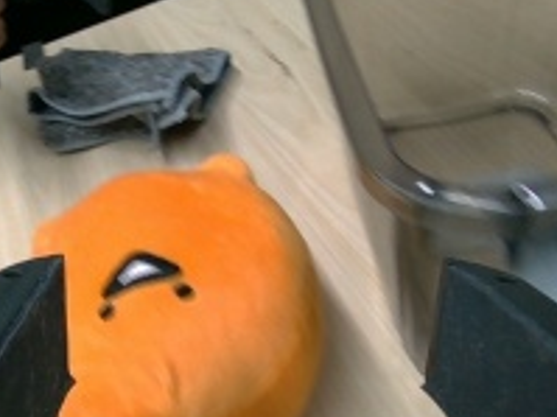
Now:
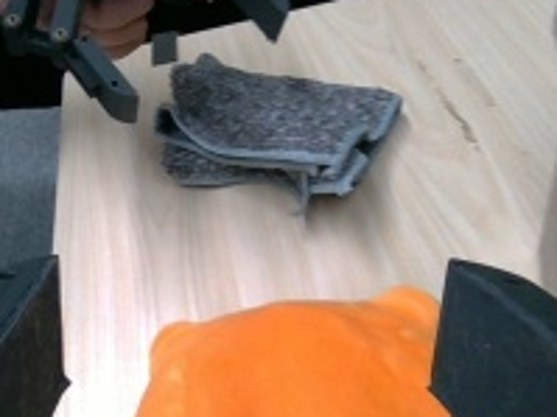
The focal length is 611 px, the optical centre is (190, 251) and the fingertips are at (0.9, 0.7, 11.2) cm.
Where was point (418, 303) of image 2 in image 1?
[229, 163]
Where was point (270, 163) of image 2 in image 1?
[121, 111]
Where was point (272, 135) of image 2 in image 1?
[119, 88]
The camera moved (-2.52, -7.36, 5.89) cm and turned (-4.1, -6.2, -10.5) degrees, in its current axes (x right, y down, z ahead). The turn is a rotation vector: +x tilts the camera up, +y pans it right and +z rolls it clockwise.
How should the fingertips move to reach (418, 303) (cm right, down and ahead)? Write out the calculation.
In image 1: (229, 163)
Lens distortion: small
Without the rotation = (229, 163) rotated by (4.1, 6.2, 10.5) degrees = (317, 131)
Shift in y = 131 - 303 = -172 px
Pixels from centre = 131 - 251 = -120 px
Depth = (focal length × move down - pixels from centre × move ahead) / shift = (611 × (-7.36) - (-120) × 5.89) / (-172) = (-4496.96 - (-706.8)) / (-172) = -3790.16 / (-172) = 22.0 cm
Right of the camera = (x - centre x) × depth / focal length = (418 - 190) × 22.0 / 611 = 8.2 cm
Down from the camera = (y - centre y) × depth / focal length = (303 - 251) × 22.0 / 611 = 1.9 cm
Offset = (right, down, depth) - fingertips = (8.2, 1.9, 22.0) - (0.9, 0.7, 11.2) = (7.3, 1.2, 10.8) cm
Between the fingers? no
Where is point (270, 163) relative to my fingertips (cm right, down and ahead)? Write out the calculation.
In image 1: (121, 111)
Lens distortion: small
Without the rotation = (121, 111) rotated by (4.1, 6.2, 10.5) degrees = (217, 61)
Shift in y = 61 - 163 = -102 px
Pixels from centre = 61 - 251 = -190 px
Depth = (focal length × move down - pixels from centre × move ahead) / shift = (611 × (-7.36) - (-190) × 5.89) / (-102) = (-4496.96 - (-1119.1)) / (-102) = -3377.86 / (-102) = 33.1 cm
Right of the camera = (x - centre x) × depth / focal length = (270 - 190) × 33.1 / 611 = 4.3 cm
Down from the camera = (y - centre y) × depth / focal length = (163 - 251) × 33.1 / 611 = -4.8 cm
Offset = (right, down, depth) - fingertips = (4.3, -4.8, 33.1) - (0.9, 0.7, 11.2) = (3.4, -5.5, 21.9) cm
Between the fingers? no
